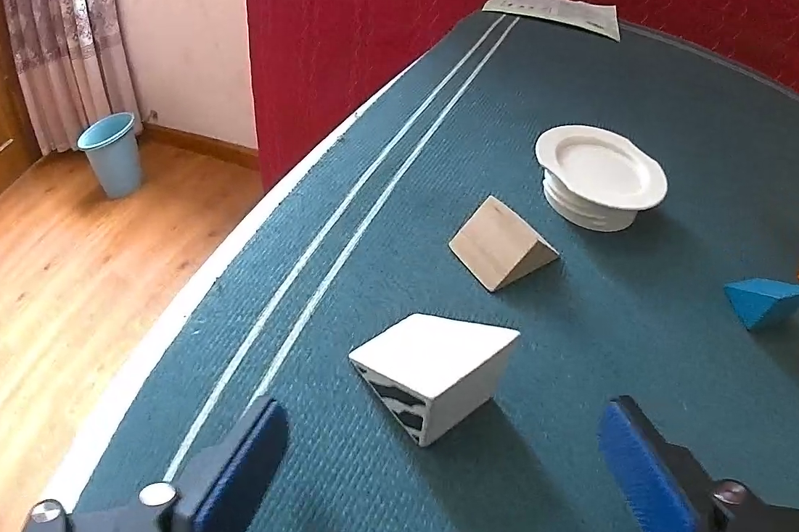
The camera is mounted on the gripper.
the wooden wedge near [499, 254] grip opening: 3.2 centimeters
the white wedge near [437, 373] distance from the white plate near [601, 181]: 13.1 centimeters
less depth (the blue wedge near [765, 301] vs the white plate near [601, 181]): the blue wedge
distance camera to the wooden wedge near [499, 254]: 17.1 centimeters
